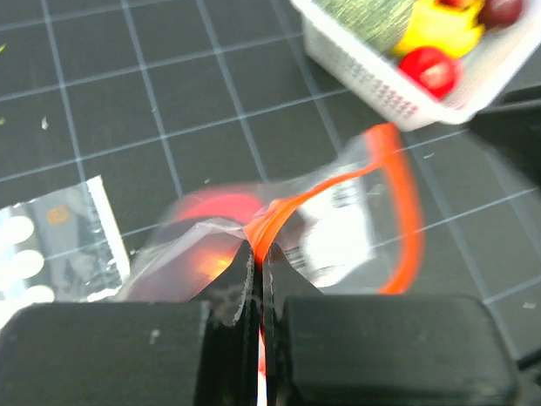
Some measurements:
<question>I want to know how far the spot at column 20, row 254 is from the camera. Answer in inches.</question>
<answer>~15 inches</answer>
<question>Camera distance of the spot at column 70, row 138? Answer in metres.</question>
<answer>~0.42 metres</answer>
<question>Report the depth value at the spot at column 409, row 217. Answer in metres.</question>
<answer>~0.43 metres</answer>
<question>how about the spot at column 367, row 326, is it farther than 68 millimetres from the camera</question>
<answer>no</answer>
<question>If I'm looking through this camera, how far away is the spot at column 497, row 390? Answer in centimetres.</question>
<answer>~3 centimetres</answer>
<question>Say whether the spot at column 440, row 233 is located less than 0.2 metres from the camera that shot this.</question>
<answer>no</answer>
